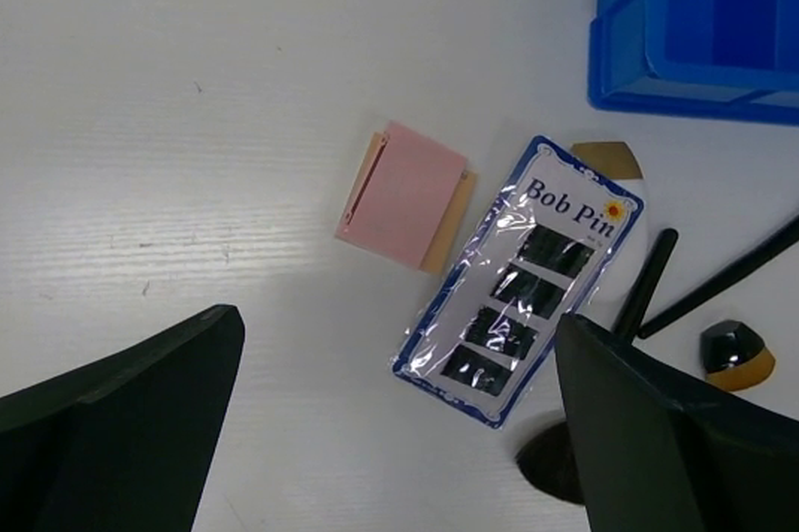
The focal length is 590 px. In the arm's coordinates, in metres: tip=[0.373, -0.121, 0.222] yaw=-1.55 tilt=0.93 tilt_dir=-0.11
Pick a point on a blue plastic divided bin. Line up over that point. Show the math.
Blue plastic divided bin: pixel (748, 3)
Going straight down, the gripper lands at: (351, 296)
Gap right in the picture ≈ 0.258 m
Gap up in the picture ≈ 0.193 m
Picture right, in the arm's axes = (cos(yaw), sin(yaw)) = (cos(-1.55), sin(-1.55)) = (0.021, -1.000)
Picture up, in the arm's axes = (-sin(yaw), cos(yaw)) = (1.000, 0.021)
Move = gap right × picture right + gap up × picture up = 0.258 × (0.021, -1.000) + 0.193 × (1.000, 0.021) = (0.198, -0.254) m
Target = tip + move = (0.373, -0.121) + (0.198, -0.254) = (0.571, -0.375) m
Distance to move = √(0.198² + (-0.254)²) = 0.322 m
Lined up to begin with (within 0.02 m)? 0.322 ≥ 0.02, so no
